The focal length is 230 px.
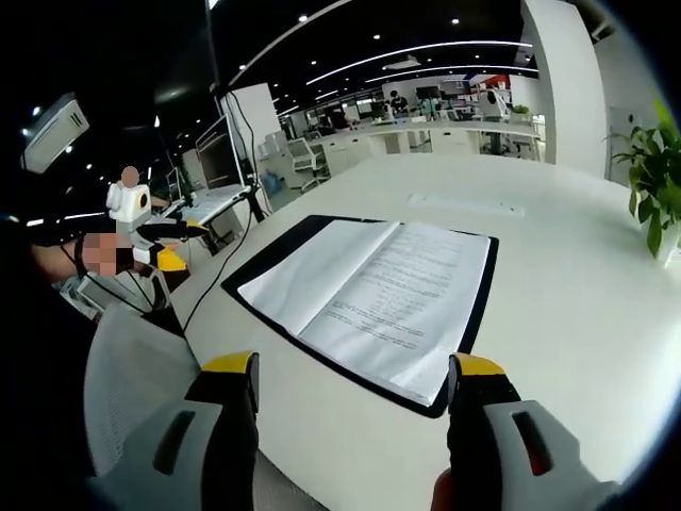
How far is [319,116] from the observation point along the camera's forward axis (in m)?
4.566

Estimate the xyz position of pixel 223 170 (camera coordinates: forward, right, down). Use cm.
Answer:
(61.4, -41.3, -29.4)

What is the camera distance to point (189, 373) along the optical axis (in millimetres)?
264

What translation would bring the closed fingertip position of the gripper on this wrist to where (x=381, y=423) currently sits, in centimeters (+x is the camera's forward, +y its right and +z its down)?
(4.7, 2.7, 9.5)

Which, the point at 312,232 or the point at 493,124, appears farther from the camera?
the point at 493,124

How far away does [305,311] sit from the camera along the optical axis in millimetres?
310

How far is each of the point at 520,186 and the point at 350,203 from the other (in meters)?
0.522

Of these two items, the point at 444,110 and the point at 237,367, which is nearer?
the point at 237,367

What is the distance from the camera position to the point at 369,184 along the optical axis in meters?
0.734

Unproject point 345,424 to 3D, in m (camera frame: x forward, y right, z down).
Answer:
(0.179, -0.004, 0.162)

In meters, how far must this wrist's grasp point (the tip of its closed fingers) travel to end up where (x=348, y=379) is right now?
0.119

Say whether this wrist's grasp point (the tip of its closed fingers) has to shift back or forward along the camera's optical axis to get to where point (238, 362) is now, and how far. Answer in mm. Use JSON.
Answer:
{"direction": "back", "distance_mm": 47}

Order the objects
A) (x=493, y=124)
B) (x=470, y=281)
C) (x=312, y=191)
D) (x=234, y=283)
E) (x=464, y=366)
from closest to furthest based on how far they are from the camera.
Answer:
(x=464, y=366), (x=470, y=281), (x=234, y=283), (x=312, y=191), (x=493, y=124)

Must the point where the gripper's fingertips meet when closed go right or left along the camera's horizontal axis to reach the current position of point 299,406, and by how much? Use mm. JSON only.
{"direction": "left", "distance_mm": 59}

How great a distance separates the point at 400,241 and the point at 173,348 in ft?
1.505

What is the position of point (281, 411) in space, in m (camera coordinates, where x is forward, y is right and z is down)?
(0.201, -0.076, 0.169)

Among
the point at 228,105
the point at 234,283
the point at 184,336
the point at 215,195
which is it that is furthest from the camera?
the point at 228,105

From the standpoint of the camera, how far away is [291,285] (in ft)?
1.223

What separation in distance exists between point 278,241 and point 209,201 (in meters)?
0.359

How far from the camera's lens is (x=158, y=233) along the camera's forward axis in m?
0.286

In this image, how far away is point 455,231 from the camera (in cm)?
39.4

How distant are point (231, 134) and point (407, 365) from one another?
675 mm

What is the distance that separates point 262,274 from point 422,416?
0.390 meters

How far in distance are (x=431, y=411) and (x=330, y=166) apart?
3182 mm

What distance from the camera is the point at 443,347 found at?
210 mm

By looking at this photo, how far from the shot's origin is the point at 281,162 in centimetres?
350.1

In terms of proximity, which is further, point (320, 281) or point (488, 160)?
point (488, 160)
